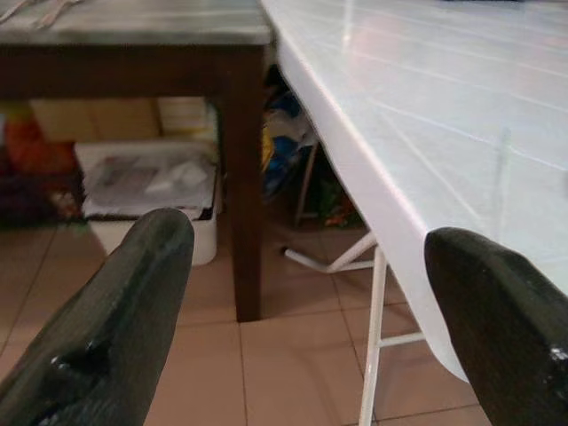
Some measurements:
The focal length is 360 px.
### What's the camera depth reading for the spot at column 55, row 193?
1116 millimetres

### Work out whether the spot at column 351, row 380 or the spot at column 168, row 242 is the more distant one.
the spot at column 351, row 380

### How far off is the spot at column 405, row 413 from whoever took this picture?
793 millimetres

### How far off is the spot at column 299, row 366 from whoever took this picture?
854 millimetres

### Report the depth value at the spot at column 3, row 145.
1026 millimetres

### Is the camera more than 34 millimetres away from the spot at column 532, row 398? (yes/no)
yes

